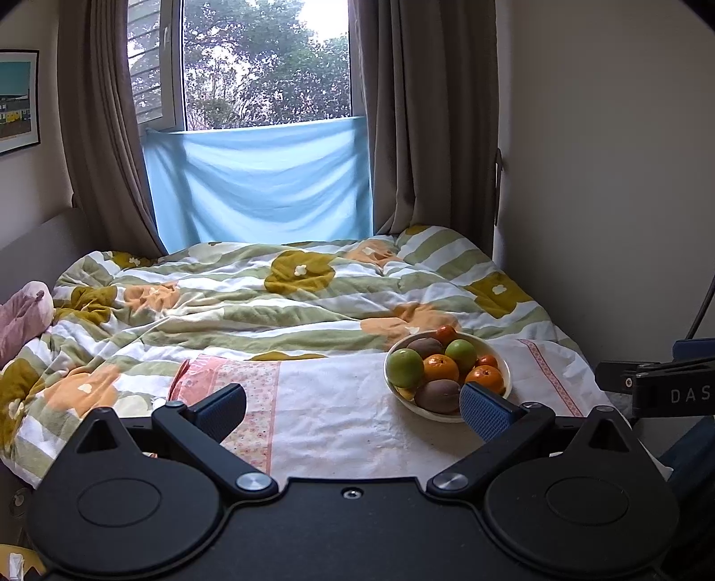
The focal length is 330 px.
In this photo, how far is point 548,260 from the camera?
3.771 feet

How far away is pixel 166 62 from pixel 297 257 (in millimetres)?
1282

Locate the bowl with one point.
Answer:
(503, 358)

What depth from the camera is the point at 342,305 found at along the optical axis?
1025mm

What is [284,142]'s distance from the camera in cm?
145.2

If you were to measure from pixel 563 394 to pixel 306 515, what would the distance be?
542 millimetres

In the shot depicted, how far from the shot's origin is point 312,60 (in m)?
1.275

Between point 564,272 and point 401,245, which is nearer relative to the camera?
point 564,272

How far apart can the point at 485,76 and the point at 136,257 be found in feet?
6.202

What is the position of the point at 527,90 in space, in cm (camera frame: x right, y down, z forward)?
(72.9, -91.6, 101.6)

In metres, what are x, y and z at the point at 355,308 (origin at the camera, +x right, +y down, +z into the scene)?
(0.010, -0.007, 1.012)

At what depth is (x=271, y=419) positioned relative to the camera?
451 millimetres

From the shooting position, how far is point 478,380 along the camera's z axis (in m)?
0.438

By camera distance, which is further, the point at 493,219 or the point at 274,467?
the point at 493,219

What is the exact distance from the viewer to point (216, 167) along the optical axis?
4.798 ft

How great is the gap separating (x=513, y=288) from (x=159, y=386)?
3.692ft

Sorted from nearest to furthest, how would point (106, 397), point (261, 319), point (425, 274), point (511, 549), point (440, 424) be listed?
point (511, 549)
point (440, 424)
point (106, 397)
point (261, 319)
point (425, 274)

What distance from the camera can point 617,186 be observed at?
0.714 m
